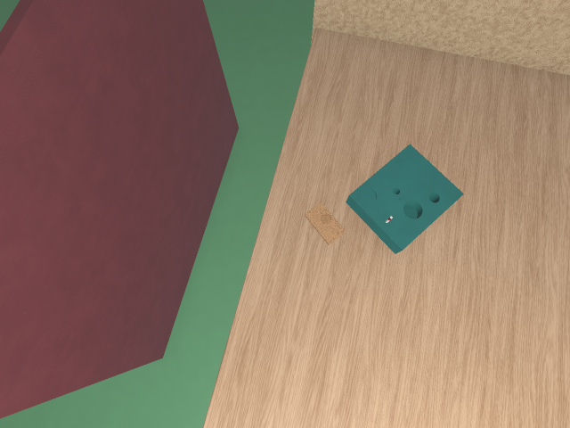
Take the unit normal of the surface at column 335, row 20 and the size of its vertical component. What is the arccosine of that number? Approximately 90 deg.
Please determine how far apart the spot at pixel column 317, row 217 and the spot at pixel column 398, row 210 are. Approximately 18.6 cm.
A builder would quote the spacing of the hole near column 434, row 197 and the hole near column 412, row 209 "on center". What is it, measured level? Approximately 6.0 cm.
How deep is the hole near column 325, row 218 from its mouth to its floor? Approximately 0.9 cm.
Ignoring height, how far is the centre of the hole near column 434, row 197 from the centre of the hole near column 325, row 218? Approximately 24.9 cm.
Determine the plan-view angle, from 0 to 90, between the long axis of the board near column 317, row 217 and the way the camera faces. Approximately 34 deg.
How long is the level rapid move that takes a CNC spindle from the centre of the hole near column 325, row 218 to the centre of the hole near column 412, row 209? Approximately 19.4 cm.
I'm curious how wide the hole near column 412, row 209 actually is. Approximately 4.3 cm.
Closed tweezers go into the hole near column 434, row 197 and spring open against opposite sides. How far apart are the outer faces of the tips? Approximately 2.5 cm.
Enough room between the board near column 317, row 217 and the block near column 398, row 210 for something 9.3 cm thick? No.
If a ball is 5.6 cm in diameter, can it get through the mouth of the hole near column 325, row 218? No.
